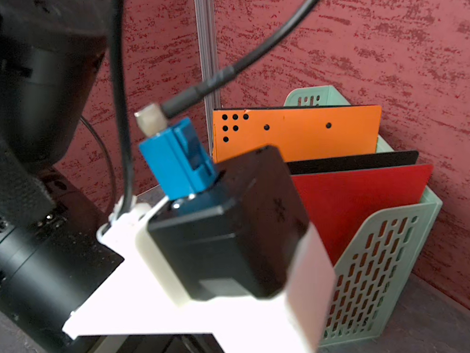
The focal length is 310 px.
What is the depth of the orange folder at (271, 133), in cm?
44.2
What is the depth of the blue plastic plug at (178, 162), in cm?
7.6
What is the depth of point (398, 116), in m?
0.517
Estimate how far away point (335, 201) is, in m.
0.347
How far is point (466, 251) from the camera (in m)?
0.530
